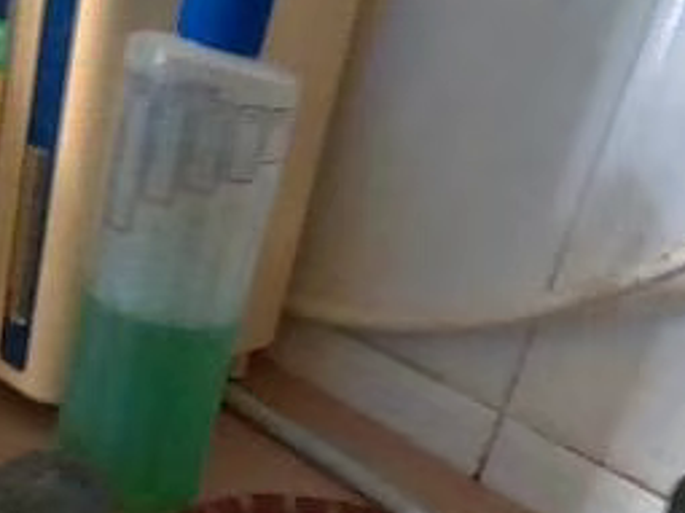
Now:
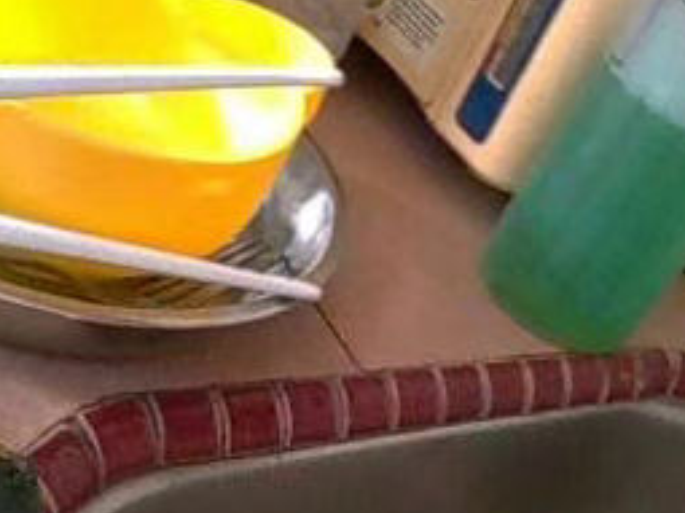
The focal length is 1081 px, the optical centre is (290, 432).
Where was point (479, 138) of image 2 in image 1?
[20, 367]
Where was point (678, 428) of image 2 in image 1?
out of view
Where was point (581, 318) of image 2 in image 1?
[141, 492]
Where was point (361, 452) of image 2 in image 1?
out of view
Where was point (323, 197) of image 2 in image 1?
out of view
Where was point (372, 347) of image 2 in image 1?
out of view
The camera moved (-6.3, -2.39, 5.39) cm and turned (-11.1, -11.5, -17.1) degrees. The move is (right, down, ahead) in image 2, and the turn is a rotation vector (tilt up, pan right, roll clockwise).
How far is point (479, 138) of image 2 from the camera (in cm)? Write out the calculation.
In image 1: (20, 367)
Lens distortion: small
Corrected for the turn = (20, 367) rotated by (11.1, 11.5, 17.1) degrees = (297, 113)
Parallax in x = 297 − 479 = -182 px
Pixels from centre = 297 − 290 = 7 px
Depth = (focal length × move right − pixels from centre × move ahead) ÷ parallax = (1081 × (-6.3) − 7 × 5.39) ÷ (-182) = (-6810.3 − 37.73) ÷ (-182) = -6848.03 ÷ (-182) = 37.6 cm
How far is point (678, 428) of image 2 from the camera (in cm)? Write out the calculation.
In image 1: out of view, so can't triangulate
Depth by eye ≈ 38.7 cm
